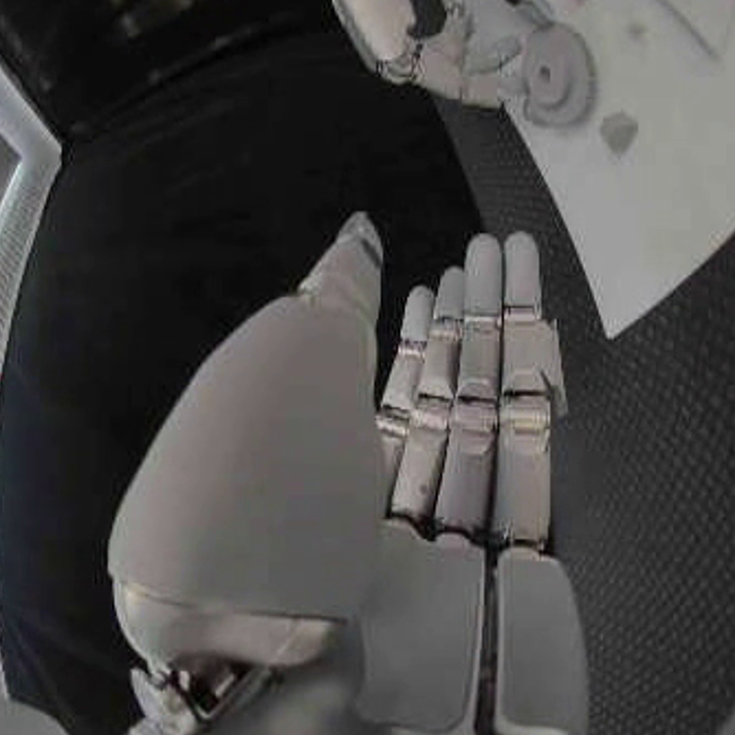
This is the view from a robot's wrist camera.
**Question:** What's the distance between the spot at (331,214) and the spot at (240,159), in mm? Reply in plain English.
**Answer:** Straight-line distance, the spot at (331,214) to the spot at (240,159): 421 millimeters.

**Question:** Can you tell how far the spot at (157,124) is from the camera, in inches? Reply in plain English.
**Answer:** The spot at (157,124) lies at roughly 39.8 inches from the camera.

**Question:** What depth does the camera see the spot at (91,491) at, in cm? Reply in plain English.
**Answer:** The estimated depth of the spot at (91,491) from the camera is 56.2 centimeters.

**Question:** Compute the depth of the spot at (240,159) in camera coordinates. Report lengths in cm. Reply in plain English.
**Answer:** The camera is separated from the spot at (240,159) by 84.4 centimeters.

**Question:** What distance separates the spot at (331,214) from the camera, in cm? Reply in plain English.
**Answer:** Looking through the camera, the spot at (331,214) is about 72.7 centimeters away.

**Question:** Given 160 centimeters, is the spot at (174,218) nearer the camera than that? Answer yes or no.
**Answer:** Yes

